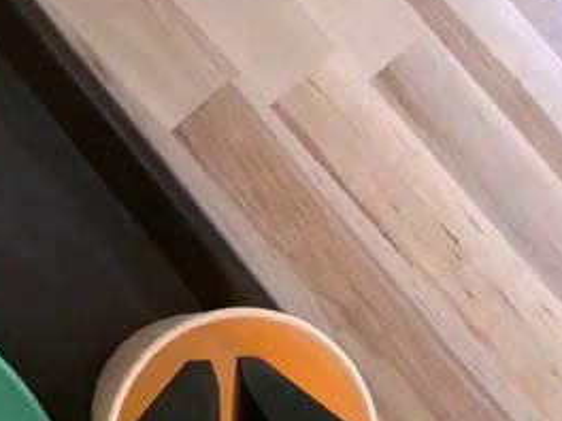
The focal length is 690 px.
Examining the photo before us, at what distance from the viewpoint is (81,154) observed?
0.960 feet

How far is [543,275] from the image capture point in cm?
35.9

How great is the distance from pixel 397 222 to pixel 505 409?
0.102 meters

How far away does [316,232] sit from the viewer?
1.065ft

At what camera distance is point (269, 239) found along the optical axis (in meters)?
0.317

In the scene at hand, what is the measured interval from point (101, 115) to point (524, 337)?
22.5cm

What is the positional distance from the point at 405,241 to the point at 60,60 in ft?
0.585

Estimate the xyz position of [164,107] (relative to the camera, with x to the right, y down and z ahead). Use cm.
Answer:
(-5.3, -4.6, 31.1)

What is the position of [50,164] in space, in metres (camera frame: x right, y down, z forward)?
(-0.100, -0.020, 0.287)

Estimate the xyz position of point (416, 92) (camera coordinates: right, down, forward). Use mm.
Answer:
(62, -56, 354)

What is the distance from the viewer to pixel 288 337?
24.4 cm

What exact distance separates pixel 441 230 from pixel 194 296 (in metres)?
0.125

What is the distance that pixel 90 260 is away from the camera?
0.936 feet

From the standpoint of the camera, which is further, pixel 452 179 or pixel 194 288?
pixel 452 179

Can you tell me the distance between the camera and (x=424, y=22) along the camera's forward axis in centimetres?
36.2

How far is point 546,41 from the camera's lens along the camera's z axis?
0.382 metres

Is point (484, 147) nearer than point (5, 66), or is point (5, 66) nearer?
point (5, 66)

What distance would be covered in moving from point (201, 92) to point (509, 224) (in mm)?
163

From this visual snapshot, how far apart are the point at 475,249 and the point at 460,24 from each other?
0.368ft

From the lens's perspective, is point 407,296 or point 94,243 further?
point 407,296

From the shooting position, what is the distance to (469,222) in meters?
0.351
